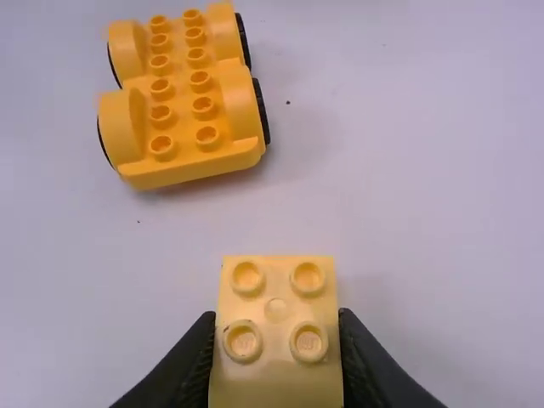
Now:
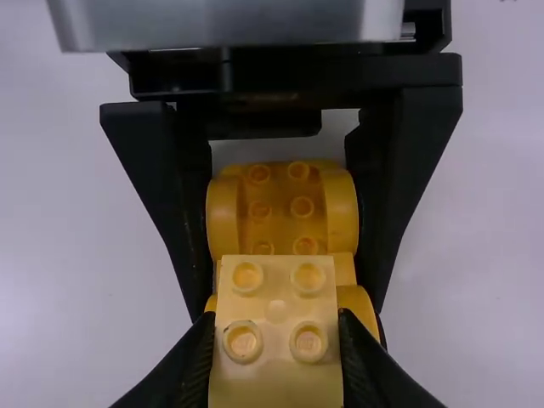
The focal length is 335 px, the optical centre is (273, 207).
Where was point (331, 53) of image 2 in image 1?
out of view
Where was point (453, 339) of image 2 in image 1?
[414, 173]
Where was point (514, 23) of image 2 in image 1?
out of view
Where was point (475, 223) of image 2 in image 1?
[422, 84]
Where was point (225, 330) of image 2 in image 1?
moved
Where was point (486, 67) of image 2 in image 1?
out of view
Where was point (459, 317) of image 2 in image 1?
[417, 155]
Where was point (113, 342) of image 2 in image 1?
[74, 227]
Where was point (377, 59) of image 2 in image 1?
out of view
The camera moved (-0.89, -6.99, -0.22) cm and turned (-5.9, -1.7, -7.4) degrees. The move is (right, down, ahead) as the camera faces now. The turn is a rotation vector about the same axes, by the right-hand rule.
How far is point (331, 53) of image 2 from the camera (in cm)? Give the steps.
Same point in image 1: out of view, so can't triangulate
Depth ≈ 9.2 cm
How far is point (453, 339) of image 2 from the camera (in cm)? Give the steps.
Same point in image 1: (414, 173)
Lens distortion: small
Without the rotation = (414, 173) rotated by (5.9, 1.7, 7.4) degrees = (433, 157)
Parallax in y = 157 - 339 = -182 px
Pixels from centre = 157 - 207 = -50 px
Depth = (focal length × move down - pixels from centre × move ahead) / parallax = (335 × (-6.99) - (-50) × (-0.22)) / (-182) = (-2341.65 - 11) / (-182) = -2352.65 / (-182) = 12.9 cm
